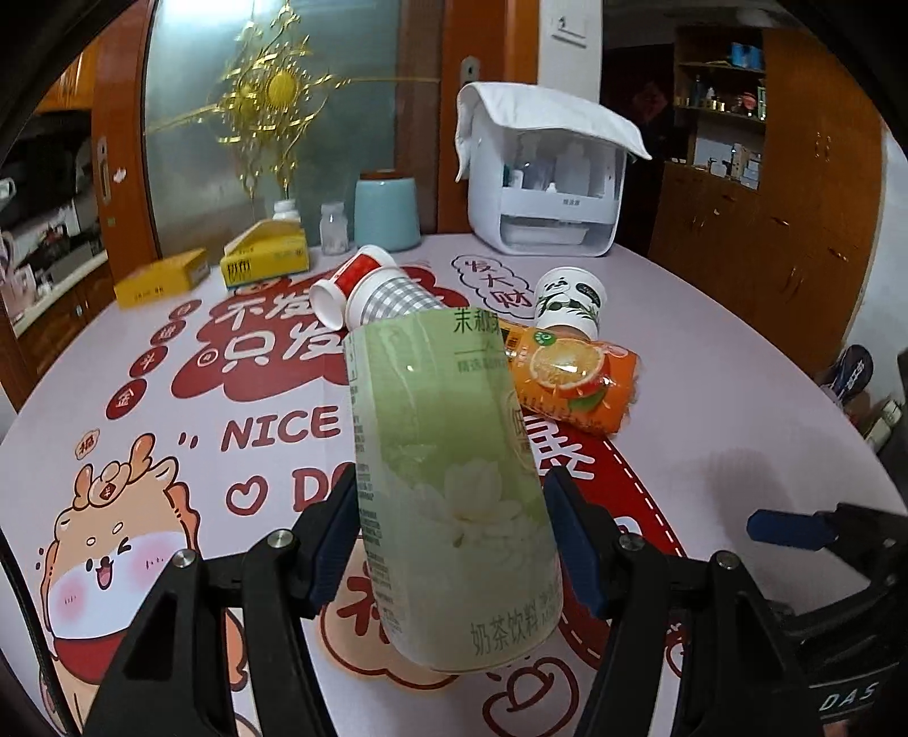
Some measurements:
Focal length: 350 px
For the green milk-tea cup, the width is 5.0 cm.
Between the white organiser and the green milk-tea cup, the one closer to the camera is the green milk-tea cup.
The camera sees the blue jar at a depth of 50.2 cm.
